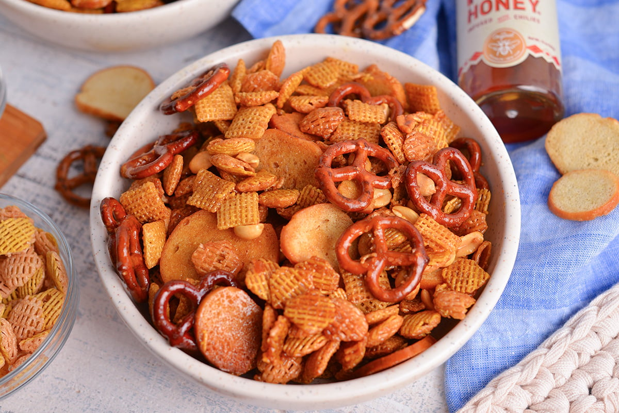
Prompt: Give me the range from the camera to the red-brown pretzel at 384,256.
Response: 0.45 meters

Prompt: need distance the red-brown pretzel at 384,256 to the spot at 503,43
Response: 0.21 meters

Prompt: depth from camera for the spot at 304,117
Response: 0.51 meters

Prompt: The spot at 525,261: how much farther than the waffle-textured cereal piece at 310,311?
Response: 0.11 meters

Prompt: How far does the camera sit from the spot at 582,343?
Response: 0.52 meters

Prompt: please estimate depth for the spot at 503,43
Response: 0.58 meters

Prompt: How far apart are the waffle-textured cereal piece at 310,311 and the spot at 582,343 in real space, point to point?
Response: 0.18 meters

